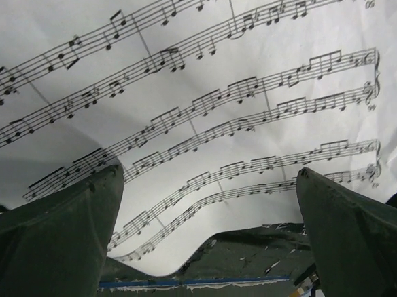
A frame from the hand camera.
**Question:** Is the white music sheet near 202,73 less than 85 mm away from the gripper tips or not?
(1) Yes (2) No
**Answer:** 1

